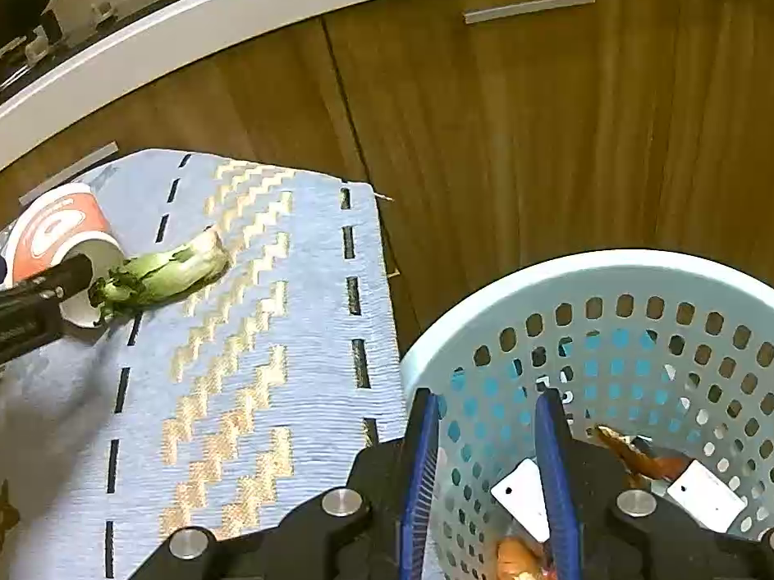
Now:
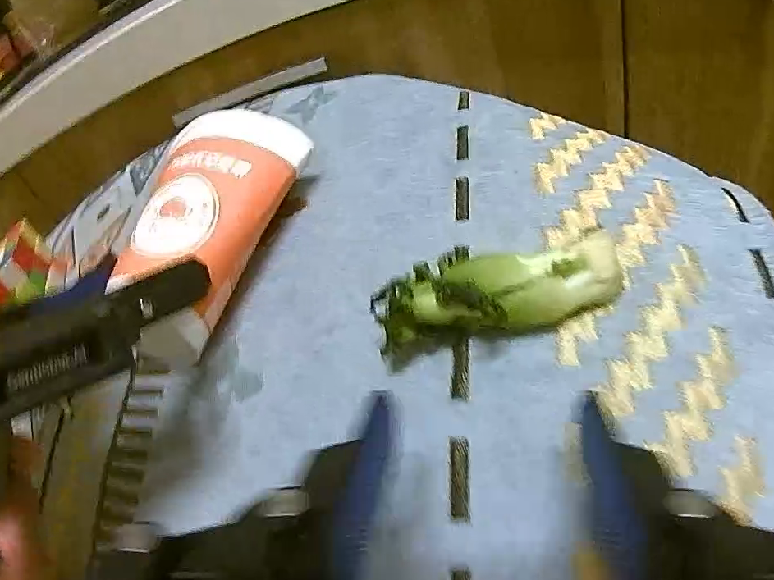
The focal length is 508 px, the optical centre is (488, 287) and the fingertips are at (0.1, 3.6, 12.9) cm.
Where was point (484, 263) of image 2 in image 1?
[139, 260]
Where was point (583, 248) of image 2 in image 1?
[193, 242]
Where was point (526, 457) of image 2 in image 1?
[154, 372]
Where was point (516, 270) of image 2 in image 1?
[155, 261]
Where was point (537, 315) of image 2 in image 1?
[169, 288]
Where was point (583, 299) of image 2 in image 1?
[197, 275]
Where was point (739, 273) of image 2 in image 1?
[326, 245]
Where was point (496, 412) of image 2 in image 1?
[146, 349]
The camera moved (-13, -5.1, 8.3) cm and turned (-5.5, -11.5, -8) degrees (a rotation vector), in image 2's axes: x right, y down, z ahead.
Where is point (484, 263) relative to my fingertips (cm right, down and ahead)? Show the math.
Match in image 1: (139, 260)
Lens distortion: too large to triangulate
Estimated depth ~ 16.5 cm
Right of the camera = (x - centre x) * depth / focal length = (484 - 488) * 16.5 / 508 = -0.1 cm
Down from the camera = (y - centre y) * depth / focal length = (263 - 287) * 16.5 / 508 = -0.8 cm
Offset = (right, down, depth) - fingertips = (-0.1, -0.8, 16.5) - (0.1, 3.6, 12.9) = (-0.2, -4.4, 3.6) cm
Between the fingers? no
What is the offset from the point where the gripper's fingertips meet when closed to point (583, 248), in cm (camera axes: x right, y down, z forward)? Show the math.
Match in image 1: (193, 242)
Lens distortion: too large to triangulate
Estimated depth ~ 16.9 cm
Right of the camera = (x - centre x) * depth / focal length = (583 - 488) * 16.9 / 508 = 3.2 cm
Down from the camera = (y - centre y) * depth / focal length = (248 - 287) * 16.9 / 508 = -1.3 cm
Offset = (right, down, depth) - fingertips = (3.2, -1.3, 16.9) - (0.1, 3.6, 12.9) = (3.1, -4.9, 4.0) cm
Between the fingers? no
